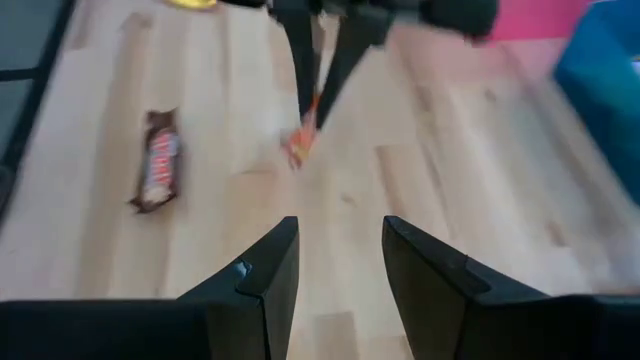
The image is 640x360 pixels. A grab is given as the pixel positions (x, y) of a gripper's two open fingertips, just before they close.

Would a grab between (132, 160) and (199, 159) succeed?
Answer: Yes

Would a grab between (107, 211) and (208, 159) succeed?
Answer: Yes

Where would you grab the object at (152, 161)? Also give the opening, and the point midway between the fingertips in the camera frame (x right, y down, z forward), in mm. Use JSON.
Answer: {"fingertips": [[138, 165], [195, 161]], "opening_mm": 50, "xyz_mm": [-132, -13, 283]}

